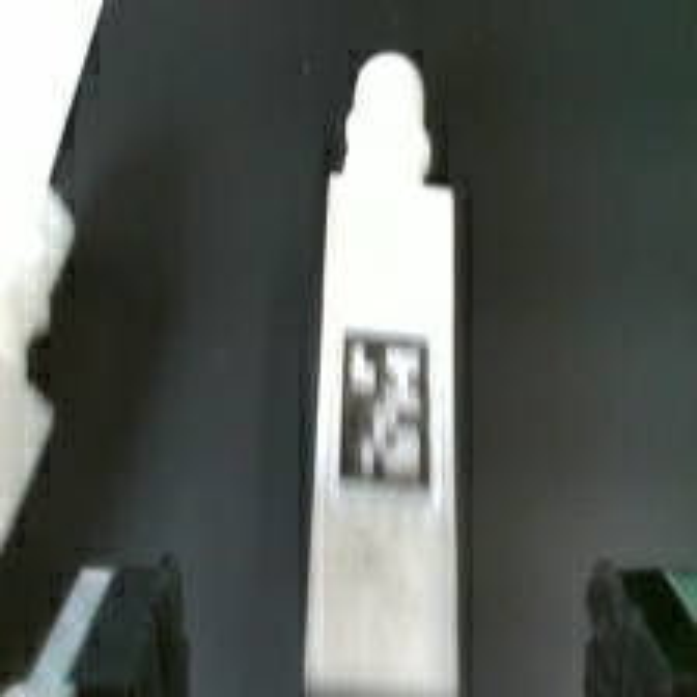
How much further from the lens than the spot at (x=387, y=471) is the spot at (x=101, y=490)? In millimeters, please.
about 26 millimetres

What distance is there between the spot at (x=387, y=471) and the spot at (x=160, y=185)? In millimeters, please.
about 92 millimetres

Quick check: how far is the spot at (x=322, y=294) from the spot at (x=48, y=281)? In millimeters, please.
about 74 millimetres

Based on this photo, what's the distance between the spot at (x=101, y=490) and the spot at (x=449, y=182)? In millimeters, please.
about 114 millimetres

Distance of the spot at (x=322, y=294) from the lens? In millimeters, please.
about 148 millimetres

What's the depth to the spot at (x=449, y=182)? In millimeters, please.
about 159 millimetres

Depth to the spot at (x=651, y=555), please. In millimeters, please.
about 137 millimetres

